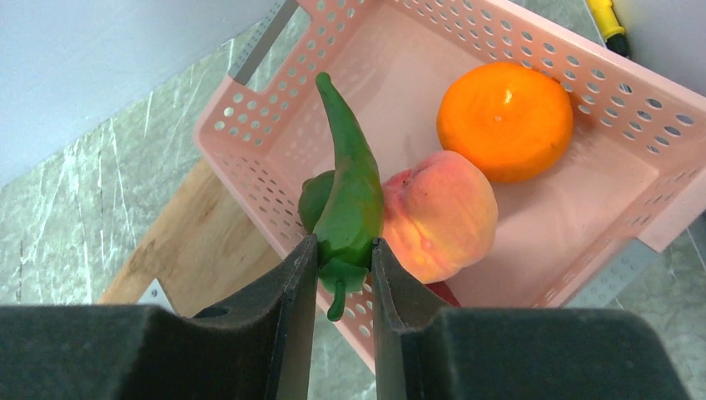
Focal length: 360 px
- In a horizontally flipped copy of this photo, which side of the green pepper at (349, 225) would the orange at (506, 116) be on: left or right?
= left
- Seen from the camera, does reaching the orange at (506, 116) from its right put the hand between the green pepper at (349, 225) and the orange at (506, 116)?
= no
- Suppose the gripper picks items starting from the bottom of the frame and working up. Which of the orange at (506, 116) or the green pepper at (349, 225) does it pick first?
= the green pepper
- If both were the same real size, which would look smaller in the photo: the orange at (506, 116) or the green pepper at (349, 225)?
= the orange
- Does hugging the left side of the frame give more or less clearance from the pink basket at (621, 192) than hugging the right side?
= more
